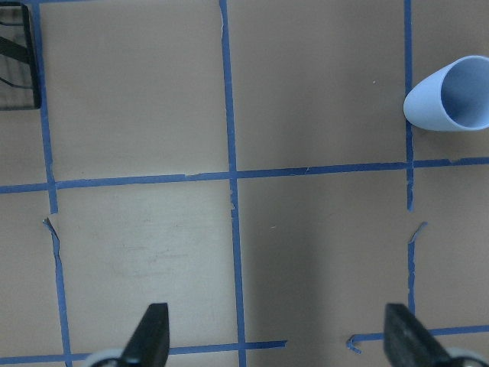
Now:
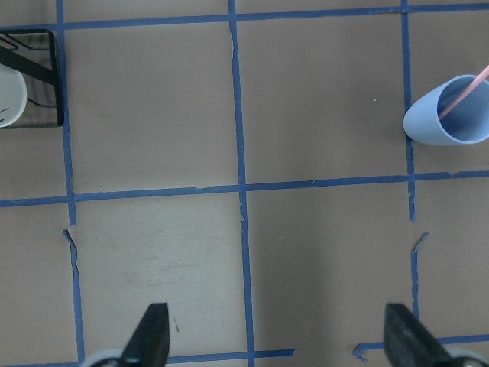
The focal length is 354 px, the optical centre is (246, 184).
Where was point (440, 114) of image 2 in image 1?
[443, 98]
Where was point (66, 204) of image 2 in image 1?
[47, 192]
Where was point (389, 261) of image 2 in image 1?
[385, 251]
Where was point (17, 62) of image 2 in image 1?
out of view
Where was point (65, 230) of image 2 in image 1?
[46, 219]
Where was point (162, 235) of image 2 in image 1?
[149, 225]
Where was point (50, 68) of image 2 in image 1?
[25, 45]
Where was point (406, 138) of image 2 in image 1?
[406, 122]
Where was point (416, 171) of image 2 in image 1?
[415, 158]
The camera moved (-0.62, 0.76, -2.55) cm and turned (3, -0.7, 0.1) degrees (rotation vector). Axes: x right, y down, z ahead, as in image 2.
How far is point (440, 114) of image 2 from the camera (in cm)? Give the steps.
Match in image 1: (443, 98)
Lens distortion: small
Corrected for the turn = (443, 98) rotated by (-3, 0.7, -0.1) degrees = (446, 117)
Shift in x = 446 - 440 = 6 px, too small to triangulate
Estimated depth ≈ 48.6 cm
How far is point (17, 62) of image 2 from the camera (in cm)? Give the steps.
Match in image 1: out of view, so can't triangulate
Estimated depth ≈ 39.8 cm
